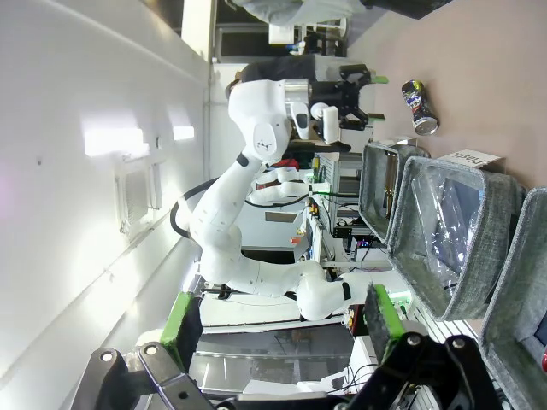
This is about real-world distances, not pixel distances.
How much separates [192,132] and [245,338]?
123.91 inches

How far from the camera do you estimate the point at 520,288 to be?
0.978ft

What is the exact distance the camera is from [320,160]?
2.56 meters

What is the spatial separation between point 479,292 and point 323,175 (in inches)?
85.95

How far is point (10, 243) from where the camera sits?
1226 millimetres

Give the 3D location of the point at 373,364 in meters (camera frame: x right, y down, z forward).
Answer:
(0.353, 0.548, 0.976)

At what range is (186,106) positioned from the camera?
4.33 meters

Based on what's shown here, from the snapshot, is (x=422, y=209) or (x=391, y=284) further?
(x=391, y=284)

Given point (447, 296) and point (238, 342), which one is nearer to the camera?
point (447, 296)

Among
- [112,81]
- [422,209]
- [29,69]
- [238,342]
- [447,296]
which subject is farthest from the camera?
[238,342]

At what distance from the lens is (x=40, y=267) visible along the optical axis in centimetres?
146.9

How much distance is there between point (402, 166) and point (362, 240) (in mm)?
1914

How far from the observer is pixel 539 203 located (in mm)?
252

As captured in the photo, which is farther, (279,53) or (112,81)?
(279,53)

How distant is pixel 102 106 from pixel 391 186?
2.32 meters

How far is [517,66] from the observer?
12.70 inches

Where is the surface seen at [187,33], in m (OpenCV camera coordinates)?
(-1.482, -3.032, 4.588)

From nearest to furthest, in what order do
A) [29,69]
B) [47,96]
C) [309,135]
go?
1. [309,135]
2. [29,69]
3. [47,96]

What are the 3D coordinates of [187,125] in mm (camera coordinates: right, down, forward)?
(-1290, -1262, 4402)

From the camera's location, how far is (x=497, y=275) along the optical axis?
33.5 cm

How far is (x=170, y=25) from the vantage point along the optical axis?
3840mm

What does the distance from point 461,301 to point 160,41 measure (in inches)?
155.93

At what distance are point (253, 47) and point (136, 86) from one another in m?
2.90
